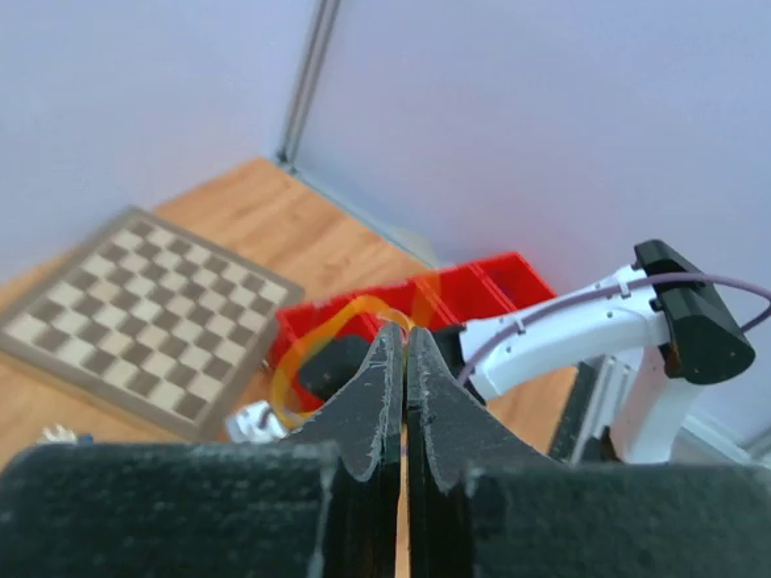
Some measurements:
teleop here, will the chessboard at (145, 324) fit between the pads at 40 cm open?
Yes.
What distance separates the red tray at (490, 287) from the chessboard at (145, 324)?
0.513 m.
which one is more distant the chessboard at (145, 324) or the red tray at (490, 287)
The red tray.
